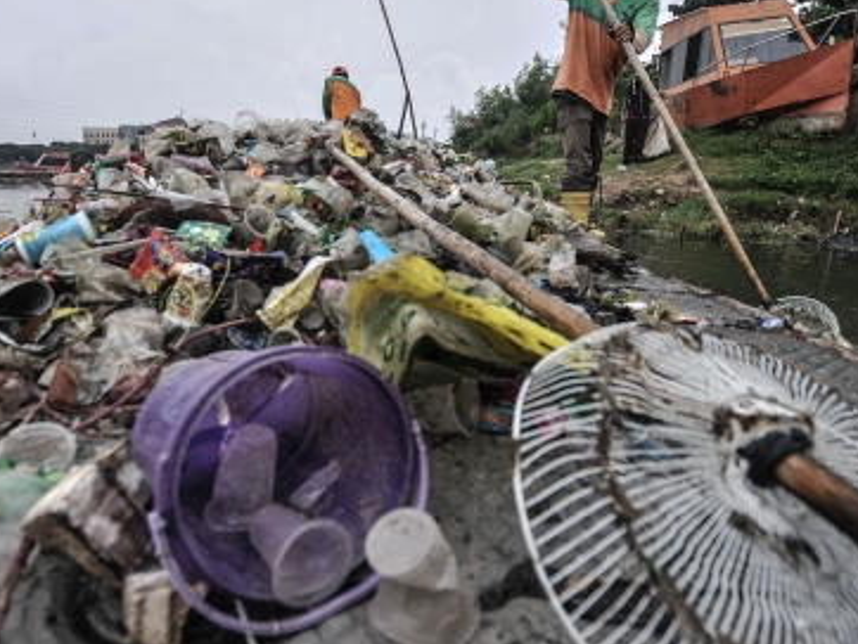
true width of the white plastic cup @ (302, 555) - 7.4 cm
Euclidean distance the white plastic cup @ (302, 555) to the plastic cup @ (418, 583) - 9.6 cm
